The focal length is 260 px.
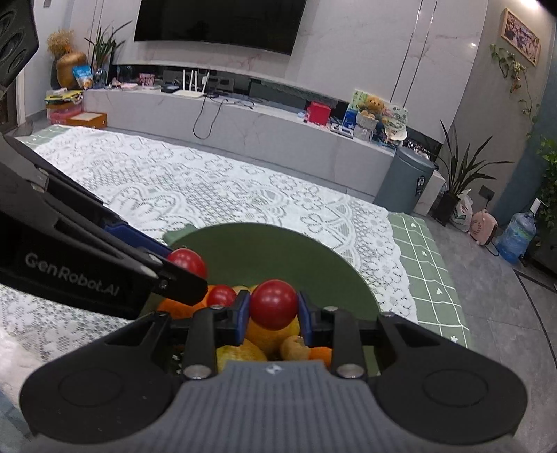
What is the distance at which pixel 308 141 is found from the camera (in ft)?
4.875

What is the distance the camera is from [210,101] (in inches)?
56.33

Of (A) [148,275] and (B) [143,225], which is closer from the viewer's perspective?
(A) [148,275]

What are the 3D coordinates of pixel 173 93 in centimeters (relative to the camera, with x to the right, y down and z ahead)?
(-67.2, -93.8, 146.1)

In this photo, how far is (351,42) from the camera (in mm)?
1269

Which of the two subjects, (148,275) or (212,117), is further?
(212,117)

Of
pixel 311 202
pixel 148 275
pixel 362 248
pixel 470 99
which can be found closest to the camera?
pixel 148 275

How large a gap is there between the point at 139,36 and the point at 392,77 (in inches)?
72.06

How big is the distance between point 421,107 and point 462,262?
3.457ft

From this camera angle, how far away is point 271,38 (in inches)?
50.30

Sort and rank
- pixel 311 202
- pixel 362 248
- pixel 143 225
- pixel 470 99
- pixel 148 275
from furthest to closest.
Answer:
pixel 470 99, pixel 311 202, pixel 362 248, pixel 143 225, pixel 148 275

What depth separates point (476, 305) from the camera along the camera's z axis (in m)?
1.005

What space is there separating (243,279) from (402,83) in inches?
68.21

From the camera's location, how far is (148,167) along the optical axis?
46.3 cm

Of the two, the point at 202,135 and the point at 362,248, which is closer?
the point at 362,248

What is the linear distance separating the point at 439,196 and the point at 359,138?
710 millimetres

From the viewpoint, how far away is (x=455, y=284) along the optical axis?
1.109 meters

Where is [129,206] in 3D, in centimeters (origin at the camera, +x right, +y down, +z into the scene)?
(-22.4, -4.4, 35.8)

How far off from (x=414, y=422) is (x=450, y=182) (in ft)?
6.409

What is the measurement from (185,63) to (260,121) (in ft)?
2.577

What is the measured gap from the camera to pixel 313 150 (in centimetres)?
150.8

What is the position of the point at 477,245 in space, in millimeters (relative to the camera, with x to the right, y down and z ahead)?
(1508, 79, 1514)

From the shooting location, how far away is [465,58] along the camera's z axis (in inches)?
43.31
